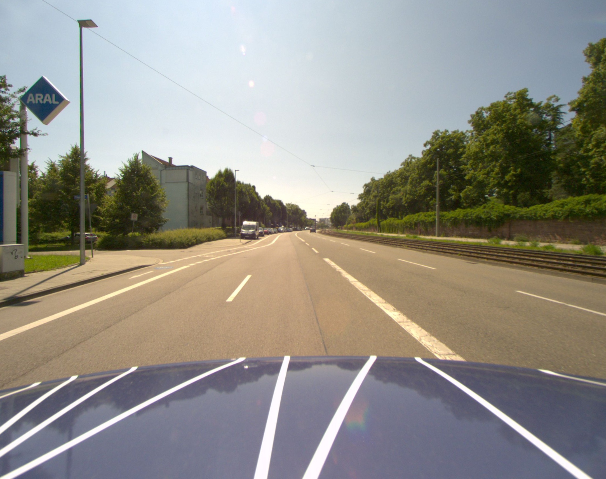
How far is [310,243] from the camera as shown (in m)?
24.6

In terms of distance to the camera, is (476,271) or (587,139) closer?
(476,271)

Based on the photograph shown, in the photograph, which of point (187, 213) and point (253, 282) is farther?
point (187, 213)

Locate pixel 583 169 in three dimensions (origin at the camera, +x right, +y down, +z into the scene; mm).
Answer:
(22957, -5776, 22238)

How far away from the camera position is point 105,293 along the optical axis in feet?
21.8

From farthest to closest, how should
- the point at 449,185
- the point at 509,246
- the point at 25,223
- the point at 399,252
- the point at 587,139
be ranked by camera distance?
the point at 449,185 > the point at 587,139 > the point at 509,246 > the point at 399,252 > the point at 25,223

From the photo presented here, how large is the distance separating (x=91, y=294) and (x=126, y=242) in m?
16.8

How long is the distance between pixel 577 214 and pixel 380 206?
57.5m

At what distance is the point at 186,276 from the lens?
350 inches

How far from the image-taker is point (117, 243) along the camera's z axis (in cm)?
2033

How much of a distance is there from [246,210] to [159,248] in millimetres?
31787

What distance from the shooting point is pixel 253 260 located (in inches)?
506

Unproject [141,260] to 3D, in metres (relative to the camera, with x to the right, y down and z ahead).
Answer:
(-9.00, 1.16, 13.61)

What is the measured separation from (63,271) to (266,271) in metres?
7.82

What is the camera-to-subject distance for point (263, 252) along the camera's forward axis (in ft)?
54.8

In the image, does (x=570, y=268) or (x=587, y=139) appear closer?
(x=570, y=268)

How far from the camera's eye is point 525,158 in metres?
25.4

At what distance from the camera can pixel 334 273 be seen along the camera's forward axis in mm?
9017

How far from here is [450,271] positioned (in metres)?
9.52

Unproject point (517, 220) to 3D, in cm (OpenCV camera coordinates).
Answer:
(1859, -170, 2345)

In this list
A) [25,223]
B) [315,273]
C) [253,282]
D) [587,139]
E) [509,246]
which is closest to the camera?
[253,282]

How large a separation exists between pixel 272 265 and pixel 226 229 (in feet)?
94.3

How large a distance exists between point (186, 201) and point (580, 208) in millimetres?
41694
